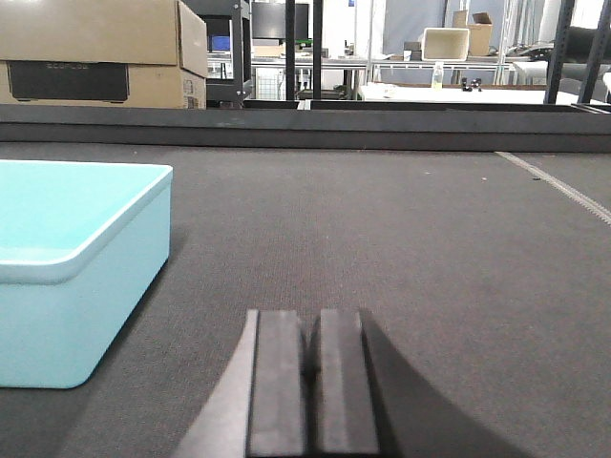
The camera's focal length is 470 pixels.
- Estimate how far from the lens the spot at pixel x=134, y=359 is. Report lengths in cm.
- about 34.9 centimeters
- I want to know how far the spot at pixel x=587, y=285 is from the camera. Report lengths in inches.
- about 18.2 inches
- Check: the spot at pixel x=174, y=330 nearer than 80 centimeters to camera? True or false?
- true
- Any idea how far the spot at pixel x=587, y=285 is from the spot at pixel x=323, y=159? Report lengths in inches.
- about 21.0 inches
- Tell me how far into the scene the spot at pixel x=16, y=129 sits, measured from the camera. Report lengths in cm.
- about 100.1 centimeters
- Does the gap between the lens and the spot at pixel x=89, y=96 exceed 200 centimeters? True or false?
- false
